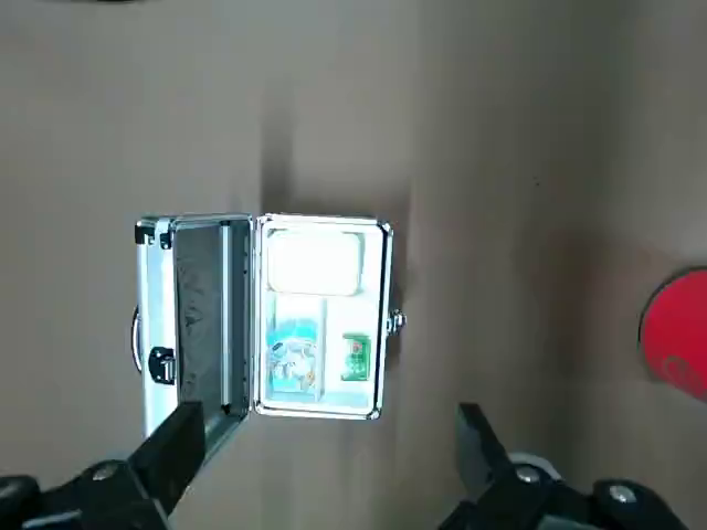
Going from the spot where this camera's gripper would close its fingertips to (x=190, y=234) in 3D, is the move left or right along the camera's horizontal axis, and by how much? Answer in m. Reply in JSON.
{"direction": "left", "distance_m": 0.151}

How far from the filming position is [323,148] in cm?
60.3

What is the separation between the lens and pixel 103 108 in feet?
1.96

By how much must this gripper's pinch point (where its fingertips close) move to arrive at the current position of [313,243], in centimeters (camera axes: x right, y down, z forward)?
(-4.2, -8.4, 35.9)

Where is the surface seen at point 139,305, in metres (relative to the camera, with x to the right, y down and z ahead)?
(-0.181, 0.029, 0.357)

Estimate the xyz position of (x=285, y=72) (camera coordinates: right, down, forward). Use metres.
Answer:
(-0.096, -0.274, 0.588)

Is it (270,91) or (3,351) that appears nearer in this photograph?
(270,91)

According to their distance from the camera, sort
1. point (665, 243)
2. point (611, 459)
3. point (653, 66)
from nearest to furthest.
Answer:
point (653, 66)
point (665, 243)
point (611, 459)

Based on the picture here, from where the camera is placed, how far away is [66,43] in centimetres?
58.5

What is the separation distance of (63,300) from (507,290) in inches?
26.17

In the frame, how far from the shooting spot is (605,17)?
573 millimetres

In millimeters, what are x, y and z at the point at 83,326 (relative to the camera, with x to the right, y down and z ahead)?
(-413, 84, 646)

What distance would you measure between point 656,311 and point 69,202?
873 mm

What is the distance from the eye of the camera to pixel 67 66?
0.59 metres

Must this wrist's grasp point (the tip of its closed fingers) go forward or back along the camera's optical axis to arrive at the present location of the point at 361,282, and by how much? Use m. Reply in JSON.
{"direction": "forward", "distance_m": 0.369}

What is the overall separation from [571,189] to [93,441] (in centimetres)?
82.5

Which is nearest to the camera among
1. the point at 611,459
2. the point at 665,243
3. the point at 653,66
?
the point at 653,66

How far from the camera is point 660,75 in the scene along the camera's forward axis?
584 millimetres

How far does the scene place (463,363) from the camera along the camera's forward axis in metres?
0.65

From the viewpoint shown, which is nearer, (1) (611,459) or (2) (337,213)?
(2) (337,213)

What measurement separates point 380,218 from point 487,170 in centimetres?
16.5

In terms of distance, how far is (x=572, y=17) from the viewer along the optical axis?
0.57m

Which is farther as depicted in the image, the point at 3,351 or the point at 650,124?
the point at 3,351

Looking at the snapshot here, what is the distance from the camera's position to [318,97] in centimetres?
59.2

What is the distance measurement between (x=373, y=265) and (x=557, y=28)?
41.4 cm

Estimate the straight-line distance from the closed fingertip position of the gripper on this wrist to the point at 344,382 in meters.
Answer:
0.41

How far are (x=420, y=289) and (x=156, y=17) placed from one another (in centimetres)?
52.7
